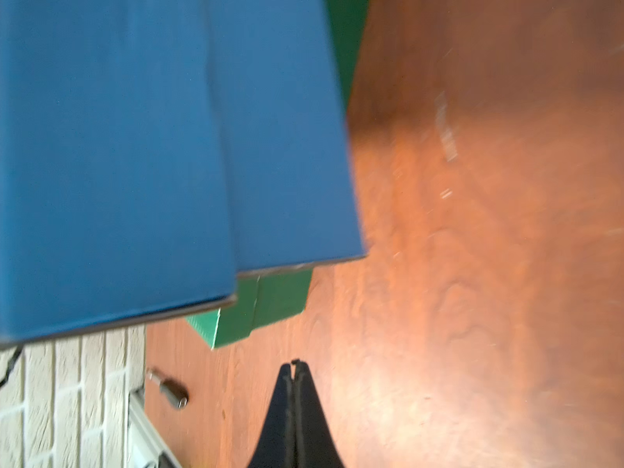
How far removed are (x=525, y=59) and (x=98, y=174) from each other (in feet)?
0.824

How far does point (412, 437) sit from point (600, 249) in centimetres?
18.7

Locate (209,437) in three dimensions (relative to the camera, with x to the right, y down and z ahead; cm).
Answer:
(-17.0, 31.2, 42.7)

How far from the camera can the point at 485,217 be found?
198 mm

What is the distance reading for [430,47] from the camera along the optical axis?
0.219 metres

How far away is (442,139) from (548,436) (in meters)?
0.200

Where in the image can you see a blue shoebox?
[116, 162]

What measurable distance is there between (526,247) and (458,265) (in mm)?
42

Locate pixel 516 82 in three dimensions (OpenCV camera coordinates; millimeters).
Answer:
(140, -97, 187)

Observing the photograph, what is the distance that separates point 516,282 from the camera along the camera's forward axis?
187 mm

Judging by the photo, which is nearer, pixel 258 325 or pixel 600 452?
pixel 600 452

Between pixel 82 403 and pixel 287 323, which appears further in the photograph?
pixel 82 403

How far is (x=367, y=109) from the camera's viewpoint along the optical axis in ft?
0.830

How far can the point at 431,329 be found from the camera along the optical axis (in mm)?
220

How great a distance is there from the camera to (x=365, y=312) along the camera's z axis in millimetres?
256

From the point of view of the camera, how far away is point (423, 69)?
223 mm

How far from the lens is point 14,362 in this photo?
0.479 meters

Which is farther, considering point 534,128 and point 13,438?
point 13,438
